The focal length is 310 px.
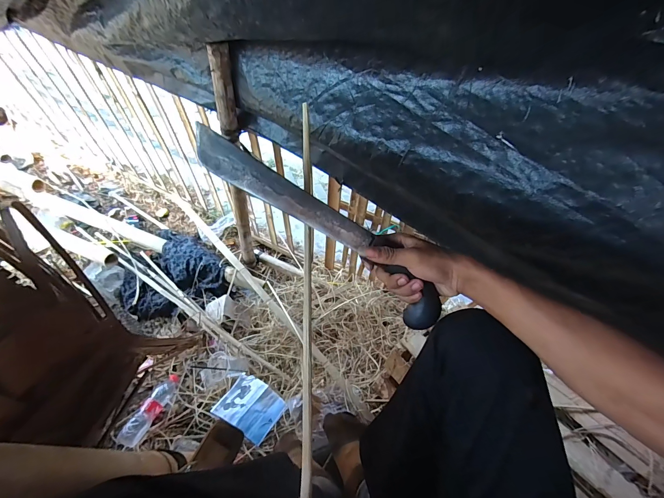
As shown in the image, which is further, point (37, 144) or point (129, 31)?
point (37, 144)

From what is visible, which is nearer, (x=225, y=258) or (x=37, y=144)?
(x=225, y=258)

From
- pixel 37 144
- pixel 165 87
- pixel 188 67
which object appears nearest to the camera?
pixel 188 67

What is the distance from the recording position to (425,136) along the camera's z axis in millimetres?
556

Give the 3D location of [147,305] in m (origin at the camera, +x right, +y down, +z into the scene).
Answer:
(-0.721, 0.219, 1.219)

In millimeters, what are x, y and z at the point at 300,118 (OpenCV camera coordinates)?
(-70, -295, 706)

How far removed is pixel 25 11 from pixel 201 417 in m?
1.249

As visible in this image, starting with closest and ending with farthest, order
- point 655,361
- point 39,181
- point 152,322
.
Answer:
point 655,361, point 152,322, point 39,181

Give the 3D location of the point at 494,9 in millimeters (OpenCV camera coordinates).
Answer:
(185, -272, 355)

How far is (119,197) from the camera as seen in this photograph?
157.2 cm

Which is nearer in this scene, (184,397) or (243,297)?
(184,397)

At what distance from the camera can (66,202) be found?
144.4cm

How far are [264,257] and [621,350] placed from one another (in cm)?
121.7

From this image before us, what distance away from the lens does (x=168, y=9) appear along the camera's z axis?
547 millimetres

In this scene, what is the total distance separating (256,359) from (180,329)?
33.4 cm

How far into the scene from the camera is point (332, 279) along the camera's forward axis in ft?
4.385

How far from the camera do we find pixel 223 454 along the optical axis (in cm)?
51.0

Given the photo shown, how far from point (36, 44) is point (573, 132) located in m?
1.767

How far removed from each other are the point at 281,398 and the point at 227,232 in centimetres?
82.1

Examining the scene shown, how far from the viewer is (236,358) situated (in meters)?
1.121

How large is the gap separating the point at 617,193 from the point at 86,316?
0.713 metres

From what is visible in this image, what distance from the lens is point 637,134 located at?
40.4 cm

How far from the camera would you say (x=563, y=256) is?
545mm
